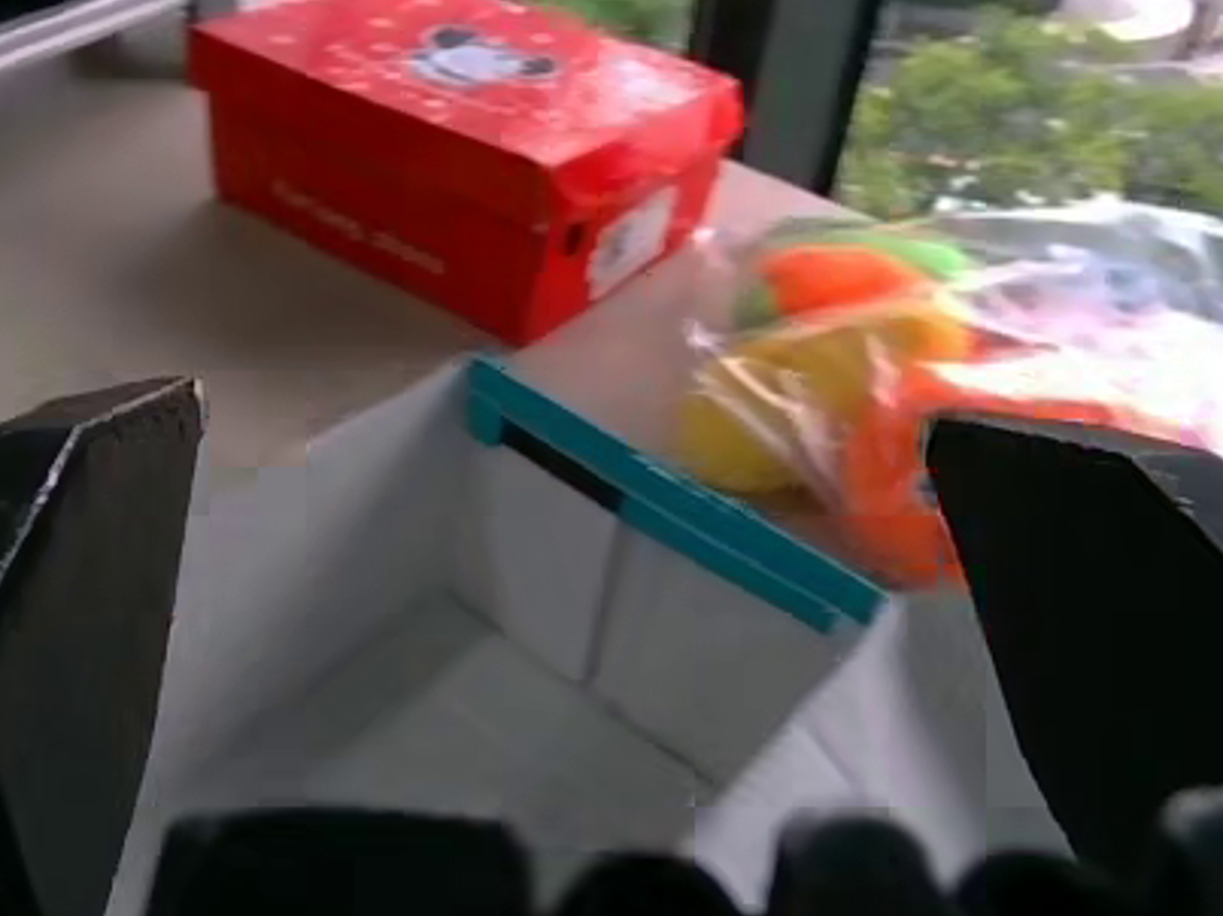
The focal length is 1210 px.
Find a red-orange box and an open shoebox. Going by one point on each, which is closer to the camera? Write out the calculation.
Red-orange box: pixel (456, 144), depth ≈ 48.5 cm
Open shoebox: pixel (532, 647), depth ≈ 33.8 cm
Compare the depths: 33.8 < 48.5
Closer to the camera: open shoebox
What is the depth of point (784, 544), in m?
0.27
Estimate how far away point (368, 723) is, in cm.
32.3
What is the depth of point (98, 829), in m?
0.07
